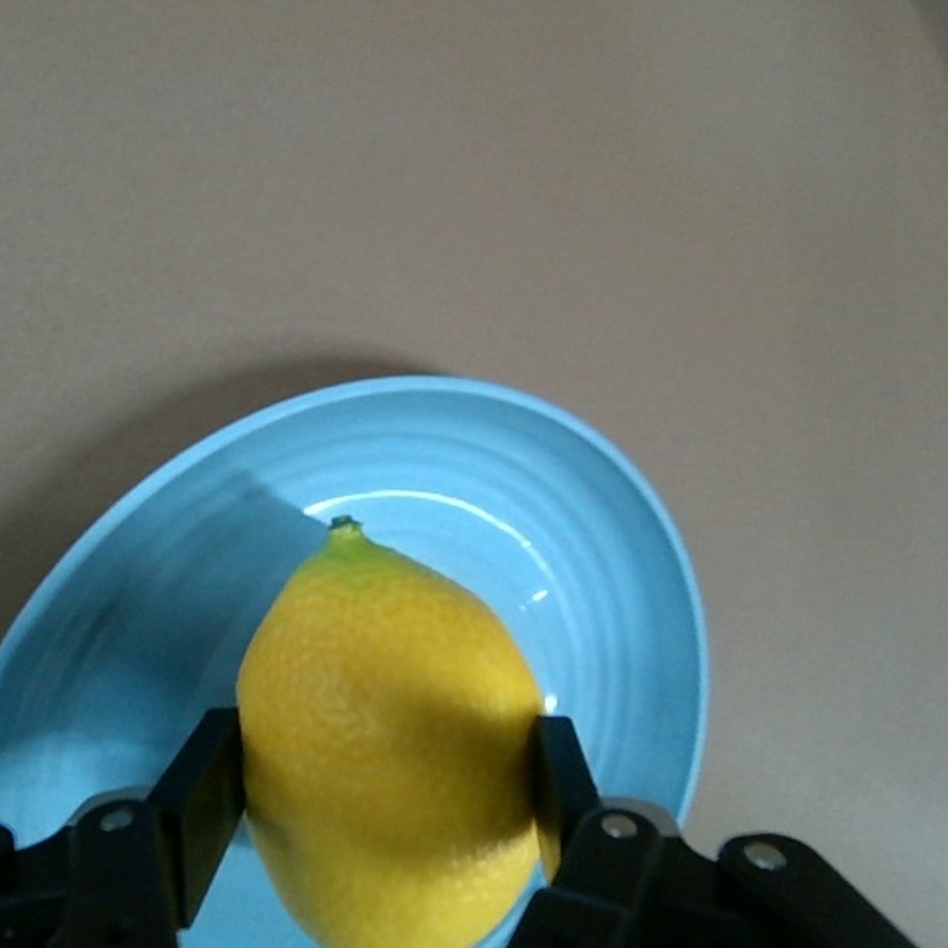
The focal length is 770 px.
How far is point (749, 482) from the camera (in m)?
0.268
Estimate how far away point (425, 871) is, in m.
0.138
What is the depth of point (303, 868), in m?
0.142
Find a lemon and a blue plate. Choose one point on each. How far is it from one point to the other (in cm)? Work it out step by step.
Lemon: at (388, 696), depth ≈ 14.1 cm
Blue plate: at (476, 478), depth ≈ 19.8 cm
Offset across the image ≈ 4.5 cm
Depth offset = 19.8 − 14.1 = 5.7 cm
Total distance = √(offset across the image² + depth offset²) = √(4.5² + 5.7²) = 7.3 cm
